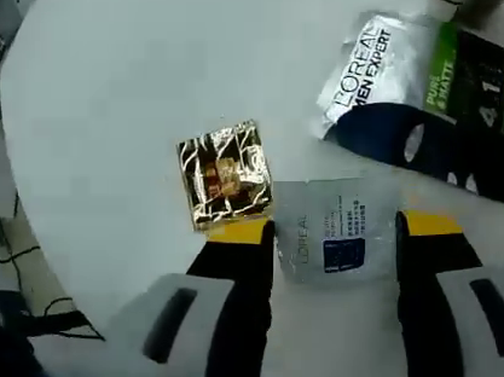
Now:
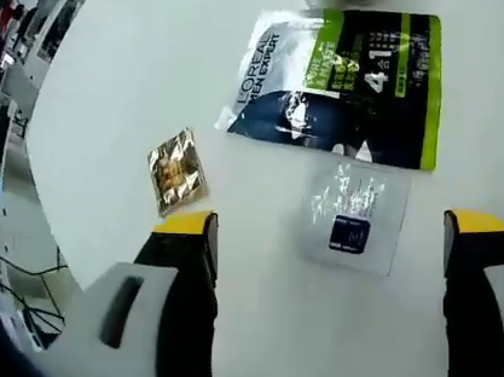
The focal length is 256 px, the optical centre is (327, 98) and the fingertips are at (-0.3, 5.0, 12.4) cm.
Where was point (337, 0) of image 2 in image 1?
[453, 16]
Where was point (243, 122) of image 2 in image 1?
[344, 131]
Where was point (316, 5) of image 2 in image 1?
[431, 14]
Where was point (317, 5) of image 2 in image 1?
[432, 14]
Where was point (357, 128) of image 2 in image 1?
[464, 158]
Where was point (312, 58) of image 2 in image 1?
[429, 74]
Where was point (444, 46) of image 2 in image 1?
out of view
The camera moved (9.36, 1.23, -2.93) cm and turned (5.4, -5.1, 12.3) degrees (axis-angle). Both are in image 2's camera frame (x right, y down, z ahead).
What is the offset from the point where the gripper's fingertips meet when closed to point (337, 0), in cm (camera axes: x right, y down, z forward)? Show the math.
Same point in image 1: (453, 16)
Lens distortion: too large to triangulate
Estimated depth ≈ 20.2 cm
Right of the camera ≈ 0.9 cm
Down from the camera ≈ -8.1 cm
From the fingertips = (right, down, depth) − fingertips = (0.9, -8.1, 20.2) − (-0.3, 5.0, 12.4) = (1.2, -13.1, 7.8) cm
Would closing now pinch that exact spot? no
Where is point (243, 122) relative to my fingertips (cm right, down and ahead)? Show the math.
Same point in image 1: (344, 131)
Lens distortion: small
Corrected for the turn = (344, 131) rotated by (-5.4, 5.1, -12.3) degrees = (377, 149)
Disparity in x = 377 − 243 = 134 px
Pixels from centre = 377 − 327 = 50 px
Depth = (focal length × move right − pixels from centre × move ahead) ÷ disparity = (256 × 9.36 − 50 × (-2.93)) ÷ 134 = (2396.16 − (-146.5)) ÷ 134 = 2542.66 ÷ 134 = 19.0 cm
Right of the camera ≈ -6.5 cm
Down from the camera ≈ 1.9 cm
From the fingertips = (right, down, depth) − fingertips = (-6.5, 1.9, 19.0) − (-0.3, 5.0, 12.4) = (-6.2, -3.1, 6.6) cm
Would closing now pinch that exact spot? no
